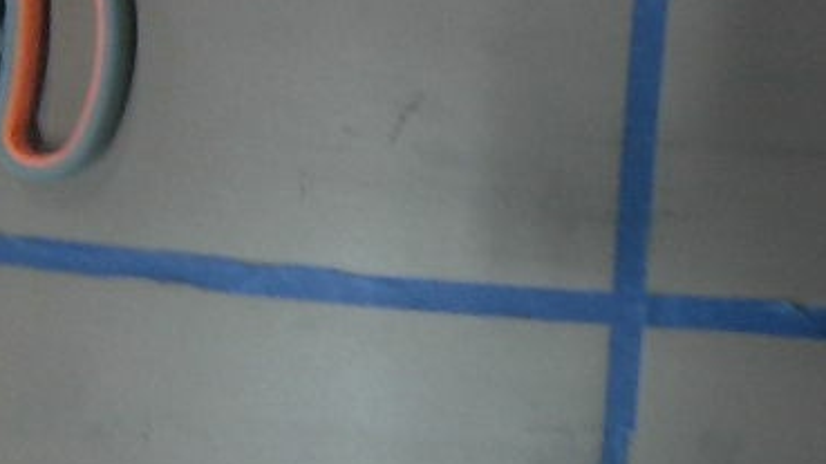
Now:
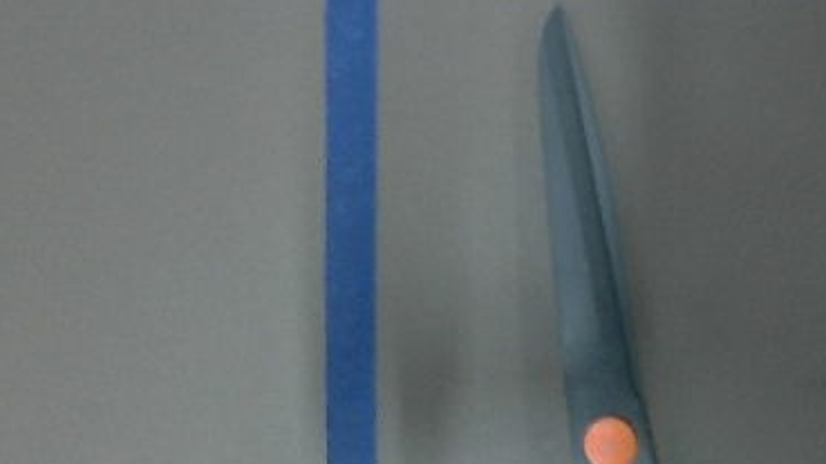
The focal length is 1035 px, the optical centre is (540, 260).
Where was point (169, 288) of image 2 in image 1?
out of view
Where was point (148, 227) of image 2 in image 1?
out of view
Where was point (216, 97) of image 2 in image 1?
out of view
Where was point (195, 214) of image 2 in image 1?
out of view
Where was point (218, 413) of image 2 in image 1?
out of view
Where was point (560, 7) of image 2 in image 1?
out of view
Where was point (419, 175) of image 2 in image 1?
out of view
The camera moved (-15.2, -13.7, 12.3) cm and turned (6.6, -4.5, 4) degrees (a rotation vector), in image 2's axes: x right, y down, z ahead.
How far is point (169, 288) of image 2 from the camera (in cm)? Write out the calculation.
Same point in image 1: out of view, so can't triangulate
Depth by eye ≈ 20.7 cm
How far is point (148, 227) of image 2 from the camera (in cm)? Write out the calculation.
Same point in image 1: out of view, so can't triangulate
Depth by eye ≈ 20.6 cm
